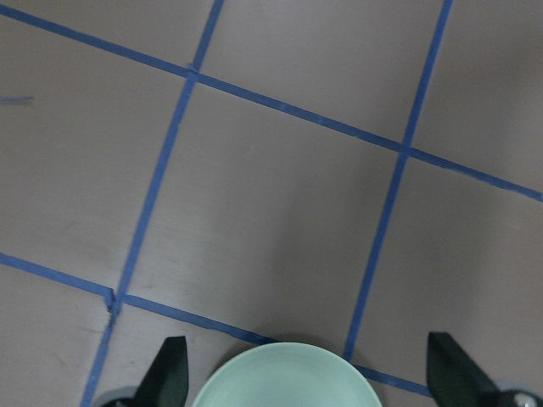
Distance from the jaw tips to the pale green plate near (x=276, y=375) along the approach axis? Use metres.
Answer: 0.224 metres
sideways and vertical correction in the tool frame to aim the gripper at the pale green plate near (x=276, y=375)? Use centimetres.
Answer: 1.2 centimetres left, 14.1 centimetres down
